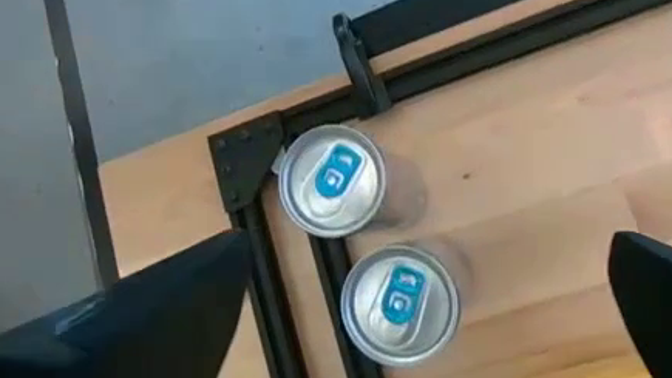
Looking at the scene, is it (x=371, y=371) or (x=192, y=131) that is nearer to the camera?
(x=371, y=371)

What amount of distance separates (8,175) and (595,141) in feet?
5.79

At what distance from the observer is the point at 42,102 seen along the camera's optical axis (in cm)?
159.6

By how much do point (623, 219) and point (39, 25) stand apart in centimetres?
181.0

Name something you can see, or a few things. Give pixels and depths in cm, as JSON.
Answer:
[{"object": "black frame rail", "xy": [526, 36], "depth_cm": 32.9}]

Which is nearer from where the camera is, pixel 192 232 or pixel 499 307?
pixel 499 307

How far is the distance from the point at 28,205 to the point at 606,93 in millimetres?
1692

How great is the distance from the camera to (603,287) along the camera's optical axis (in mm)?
317

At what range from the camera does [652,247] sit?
8.9cm

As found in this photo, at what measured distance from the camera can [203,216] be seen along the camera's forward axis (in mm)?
410

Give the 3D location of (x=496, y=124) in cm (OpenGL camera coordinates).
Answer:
(11.3, 4.6, -34.3)

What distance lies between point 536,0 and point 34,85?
1689mm

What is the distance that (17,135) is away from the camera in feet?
5.31

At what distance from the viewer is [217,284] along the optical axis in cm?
9.3

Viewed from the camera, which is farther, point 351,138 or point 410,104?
point 410,104

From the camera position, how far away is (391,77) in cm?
35.4

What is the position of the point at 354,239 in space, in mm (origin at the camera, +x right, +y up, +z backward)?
(14, -37, -371)

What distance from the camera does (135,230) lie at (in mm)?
431
